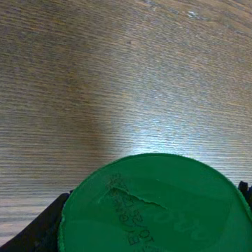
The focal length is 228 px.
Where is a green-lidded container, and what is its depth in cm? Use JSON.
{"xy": [159, 203], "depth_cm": 7.3}
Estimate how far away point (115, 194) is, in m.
0.07
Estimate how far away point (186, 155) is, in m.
0.18
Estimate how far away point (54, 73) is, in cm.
12.9
